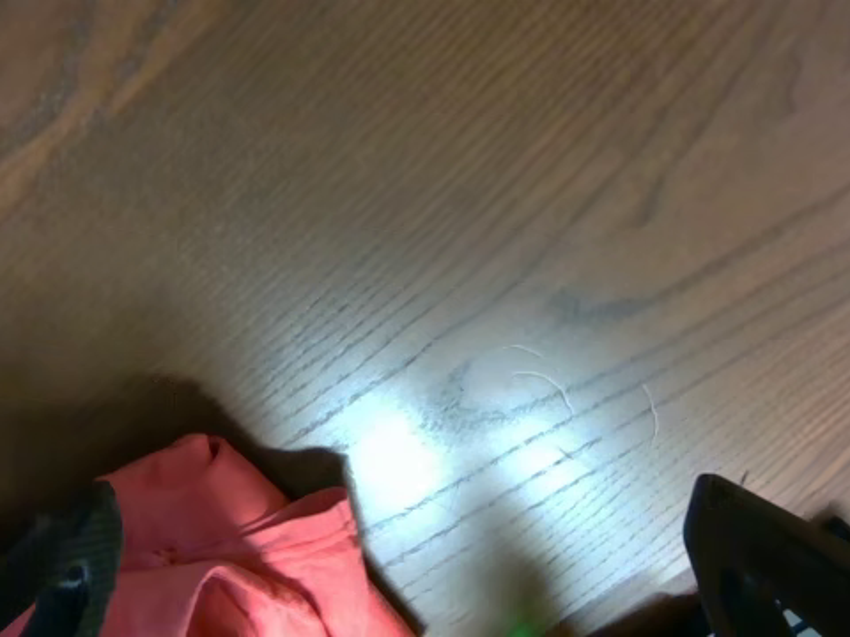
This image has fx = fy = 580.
Do we move right or left to line up with the red cloth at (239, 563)?
[a] right
[b] left
-> b
From the tips of the fingers, how far forward along the approach axis is the red cloth?
[a] 192 mm
[b] 486 mm
[c] 306 mm
[d] 121 mm
-> d
